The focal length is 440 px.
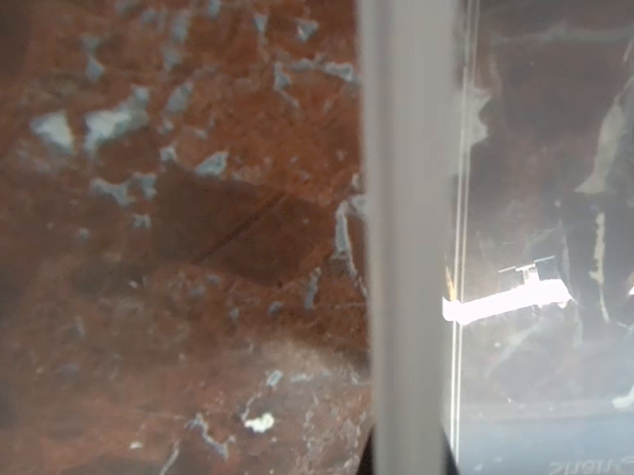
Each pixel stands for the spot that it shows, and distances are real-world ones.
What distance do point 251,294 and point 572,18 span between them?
88mm

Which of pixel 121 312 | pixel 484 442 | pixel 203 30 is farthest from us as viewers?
pixel 484 442

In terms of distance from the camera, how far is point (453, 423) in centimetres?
12.2

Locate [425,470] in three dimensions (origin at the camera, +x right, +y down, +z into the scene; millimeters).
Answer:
(25, 49, 101)

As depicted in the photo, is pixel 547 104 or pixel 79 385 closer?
pixel 547 104

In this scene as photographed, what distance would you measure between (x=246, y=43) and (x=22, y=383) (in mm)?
80

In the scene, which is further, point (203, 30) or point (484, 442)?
point (484, 442)

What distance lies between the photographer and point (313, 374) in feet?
0.365

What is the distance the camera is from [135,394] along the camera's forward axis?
11.1 cm

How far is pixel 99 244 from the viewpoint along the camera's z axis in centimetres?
9.6

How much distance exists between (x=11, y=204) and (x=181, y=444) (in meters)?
0.062

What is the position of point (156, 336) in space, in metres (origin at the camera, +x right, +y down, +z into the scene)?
(-0.032, 0.019, 0.105)

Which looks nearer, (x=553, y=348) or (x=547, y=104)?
(x=547, y=104)

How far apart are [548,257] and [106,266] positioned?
97 mm

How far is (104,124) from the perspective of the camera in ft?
0.284

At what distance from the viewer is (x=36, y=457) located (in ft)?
0.381

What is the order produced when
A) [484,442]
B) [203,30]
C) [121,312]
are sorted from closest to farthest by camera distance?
1. [203,30]
2. [121,312]
3. [484,442]

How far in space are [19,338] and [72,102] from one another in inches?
1.86

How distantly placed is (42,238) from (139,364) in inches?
1.22

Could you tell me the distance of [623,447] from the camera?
5.12 inches

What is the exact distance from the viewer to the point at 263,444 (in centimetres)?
11.9

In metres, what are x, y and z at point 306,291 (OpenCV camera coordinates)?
(-0.001, 0.011, 0.102)

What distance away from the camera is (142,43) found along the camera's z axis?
8.1cm
